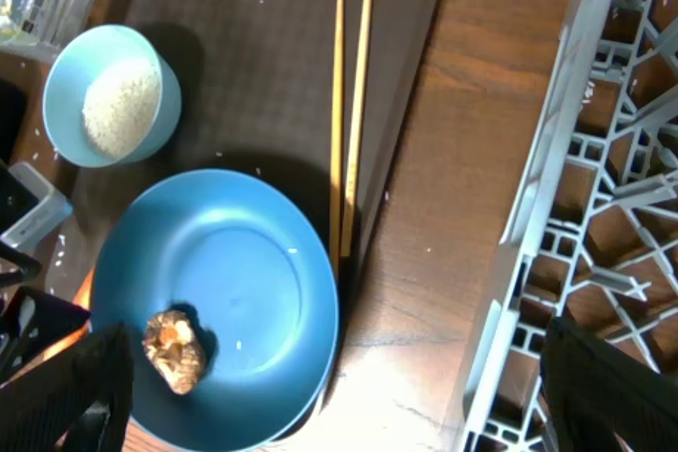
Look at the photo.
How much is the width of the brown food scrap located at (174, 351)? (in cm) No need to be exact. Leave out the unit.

4

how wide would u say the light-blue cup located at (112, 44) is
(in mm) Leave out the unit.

118

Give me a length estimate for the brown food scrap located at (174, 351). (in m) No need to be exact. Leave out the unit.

0.06

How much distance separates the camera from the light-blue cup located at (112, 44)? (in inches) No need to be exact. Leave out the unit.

16

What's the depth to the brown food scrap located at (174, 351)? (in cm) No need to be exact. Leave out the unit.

37

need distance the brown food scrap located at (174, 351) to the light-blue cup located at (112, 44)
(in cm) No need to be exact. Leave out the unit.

26

